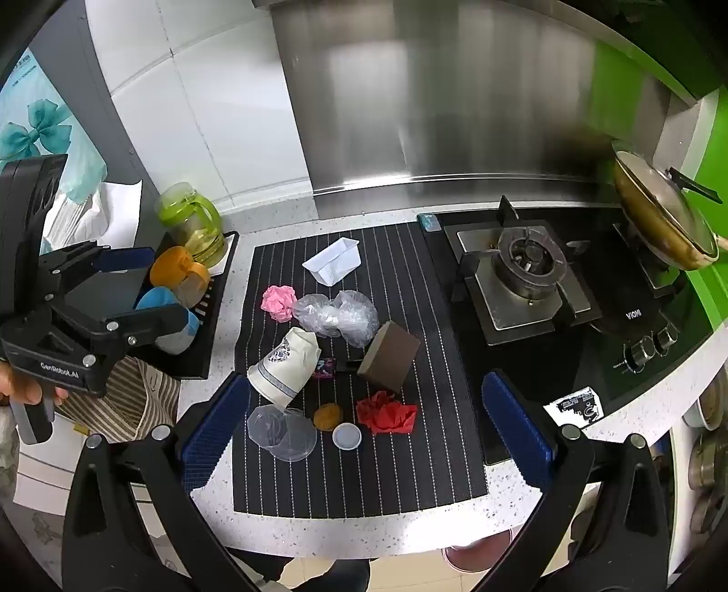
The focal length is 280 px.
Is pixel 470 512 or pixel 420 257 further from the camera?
pixel 420 257

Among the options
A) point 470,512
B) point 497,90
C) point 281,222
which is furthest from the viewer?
point 281,222

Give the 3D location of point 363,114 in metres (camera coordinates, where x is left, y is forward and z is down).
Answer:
(0.001, 0.365, -0.276)

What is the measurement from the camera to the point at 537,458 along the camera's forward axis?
0.190ft

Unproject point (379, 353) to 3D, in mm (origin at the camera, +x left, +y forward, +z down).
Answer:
(-16, 303, 64)

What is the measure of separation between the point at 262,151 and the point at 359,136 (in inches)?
6.30

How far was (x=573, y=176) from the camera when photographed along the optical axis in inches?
17.59

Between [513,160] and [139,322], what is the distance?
58.1 centimetres

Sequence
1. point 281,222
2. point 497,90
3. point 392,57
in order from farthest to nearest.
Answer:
point 281,222 → point 497,90 → point 392,57

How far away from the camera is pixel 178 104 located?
0.285 meters

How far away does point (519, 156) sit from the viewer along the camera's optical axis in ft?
1.392

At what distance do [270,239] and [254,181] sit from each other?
0.114 meters

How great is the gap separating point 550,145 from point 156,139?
72.0 centimetres

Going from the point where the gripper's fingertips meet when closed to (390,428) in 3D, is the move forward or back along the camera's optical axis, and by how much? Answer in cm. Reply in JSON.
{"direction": "forward", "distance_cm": 13.7}

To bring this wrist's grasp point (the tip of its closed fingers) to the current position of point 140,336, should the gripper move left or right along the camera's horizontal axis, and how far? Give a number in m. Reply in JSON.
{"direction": "left", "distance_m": 0.119}

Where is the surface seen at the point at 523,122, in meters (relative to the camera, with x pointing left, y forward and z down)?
(-0.283, 0.366, -0.307)

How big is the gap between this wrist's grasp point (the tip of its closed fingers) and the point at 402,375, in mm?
192

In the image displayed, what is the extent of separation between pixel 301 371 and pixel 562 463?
0.293m

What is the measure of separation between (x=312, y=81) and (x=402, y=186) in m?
0.242

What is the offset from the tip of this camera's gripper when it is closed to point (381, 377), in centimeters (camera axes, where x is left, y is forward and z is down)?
(-1.8, 16.7, 5.2)

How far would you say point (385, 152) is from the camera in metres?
0.423

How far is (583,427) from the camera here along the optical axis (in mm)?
245

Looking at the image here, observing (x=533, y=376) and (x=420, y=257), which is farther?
(x=420, y=257)

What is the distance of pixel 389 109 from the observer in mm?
360

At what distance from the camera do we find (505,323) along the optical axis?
1.119 ft

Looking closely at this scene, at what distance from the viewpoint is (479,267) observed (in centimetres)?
39.7

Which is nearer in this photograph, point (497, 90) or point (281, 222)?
point (497, 90)
